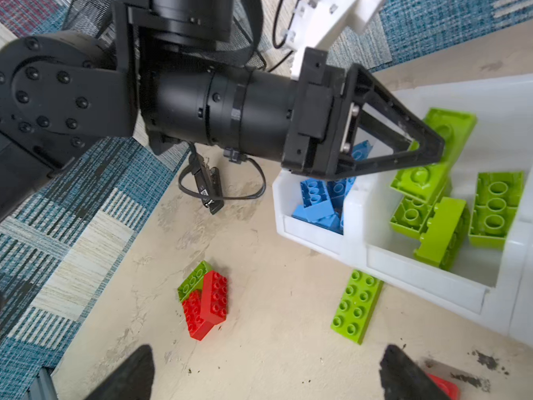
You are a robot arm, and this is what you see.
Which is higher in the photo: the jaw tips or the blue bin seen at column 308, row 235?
the blue bin seen at column 308, row 235
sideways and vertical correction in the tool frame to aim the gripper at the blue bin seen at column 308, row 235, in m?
0.050 m right / 0.084 m down
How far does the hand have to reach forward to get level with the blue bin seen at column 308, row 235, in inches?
8.1 in
